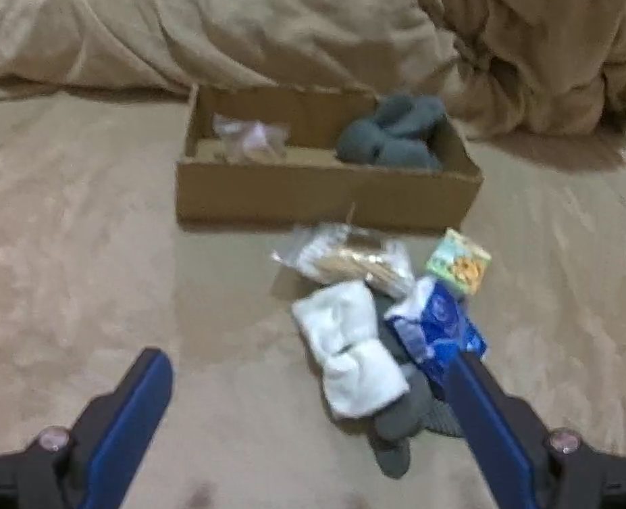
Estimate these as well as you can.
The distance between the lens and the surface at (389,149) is 37.0 cm.
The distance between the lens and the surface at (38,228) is 30.6 cm.
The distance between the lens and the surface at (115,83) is 44.9 cm.
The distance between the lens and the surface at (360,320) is 25.4 cm.
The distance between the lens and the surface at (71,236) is 30.7 cm.
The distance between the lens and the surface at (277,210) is 33.3 cm.
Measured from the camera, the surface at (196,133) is 36.3 cm away.
